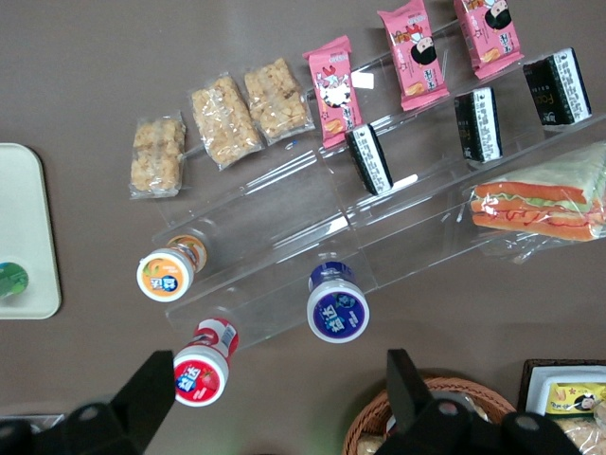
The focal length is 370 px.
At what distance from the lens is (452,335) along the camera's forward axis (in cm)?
57.7

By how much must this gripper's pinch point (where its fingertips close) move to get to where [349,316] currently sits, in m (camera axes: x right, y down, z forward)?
(0.047, 0.024, 0.164)

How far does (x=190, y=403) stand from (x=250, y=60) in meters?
0.422

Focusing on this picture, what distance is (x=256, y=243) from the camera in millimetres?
545

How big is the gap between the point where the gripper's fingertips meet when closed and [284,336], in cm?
43.9

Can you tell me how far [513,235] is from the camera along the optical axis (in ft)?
1.194

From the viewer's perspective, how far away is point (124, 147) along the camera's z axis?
20.40 inches

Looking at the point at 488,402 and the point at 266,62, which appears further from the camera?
the point at 488,402

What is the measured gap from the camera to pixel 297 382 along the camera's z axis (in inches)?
23.41

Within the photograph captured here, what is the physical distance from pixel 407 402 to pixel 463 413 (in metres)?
0.019

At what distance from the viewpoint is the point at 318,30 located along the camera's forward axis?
48.5cm

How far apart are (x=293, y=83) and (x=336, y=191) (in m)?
0.157

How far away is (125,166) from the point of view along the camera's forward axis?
1.718ft

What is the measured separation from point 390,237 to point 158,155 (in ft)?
1.125

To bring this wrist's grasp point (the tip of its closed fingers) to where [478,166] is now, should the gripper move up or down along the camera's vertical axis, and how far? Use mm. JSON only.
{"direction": "up", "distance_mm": 120}

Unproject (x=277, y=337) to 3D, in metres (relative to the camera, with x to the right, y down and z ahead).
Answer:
(-0.047, 0.174, 0.578)

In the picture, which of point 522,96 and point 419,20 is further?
point 522,96

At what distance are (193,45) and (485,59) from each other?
37.4cm

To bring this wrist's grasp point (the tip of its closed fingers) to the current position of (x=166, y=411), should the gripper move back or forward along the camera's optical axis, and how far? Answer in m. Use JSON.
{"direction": "back", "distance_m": 0.023}

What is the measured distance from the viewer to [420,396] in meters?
0.105

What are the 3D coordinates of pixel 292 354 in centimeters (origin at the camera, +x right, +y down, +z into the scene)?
(-2.4, 20.2, 58.4)

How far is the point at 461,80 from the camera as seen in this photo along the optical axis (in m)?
0.494

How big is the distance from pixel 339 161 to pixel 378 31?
17.9 centimetres

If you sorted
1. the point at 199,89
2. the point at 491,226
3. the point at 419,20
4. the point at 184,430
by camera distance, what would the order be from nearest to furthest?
1. the point at 491,226
2. the point at 419,20
3. the point at 199,89
4. the point at 184,430

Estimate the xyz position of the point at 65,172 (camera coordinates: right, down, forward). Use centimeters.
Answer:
(-35.1, -8.1, 52.6)

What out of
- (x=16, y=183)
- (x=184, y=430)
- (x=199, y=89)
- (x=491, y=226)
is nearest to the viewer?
(x=491, y=226)
